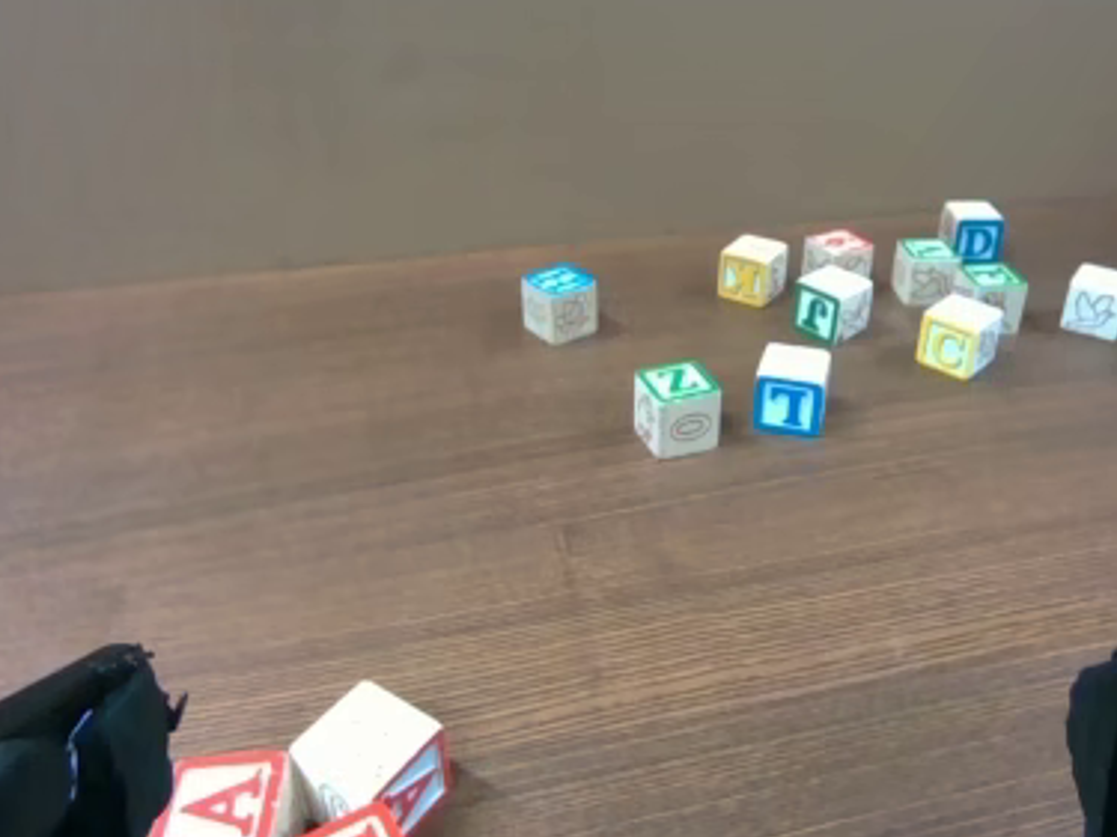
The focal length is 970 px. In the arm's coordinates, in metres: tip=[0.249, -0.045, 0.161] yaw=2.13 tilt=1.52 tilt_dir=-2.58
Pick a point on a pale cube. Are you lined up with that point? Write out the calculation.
Pale cube: pixel (373, 752)
Going straight down, the gripper lands: below the picture
Offset right in the picture ≈ -0.068 m
Offset up in the picture ≈ 0.106 m
Picture right, in the arm's axes = (cos(yaw), sin(yaw)) = (cos(2.13), sin(2.13)) = (-0.531, 0.848)
Picture up, in the arm's axes = (-sin(yaw), cos(yaw)) = (-0.848, -0.531)
Move = offset right × picture right + offset up × picture up = -0.068 × (-0.531, 0.848) + 0.106 × (-0.848, -0.531) = (-0.054, -0.114) m
Target = tip + move = (0.249, -0.045) + (-0.054, -0.114) = (0.195, -0.159) m
Length of the move = √((-0.054)² + (-0.114)²) = 0.126 m
Lined up (within 0.02 m)? 0.126 ≥ 0.02, so no
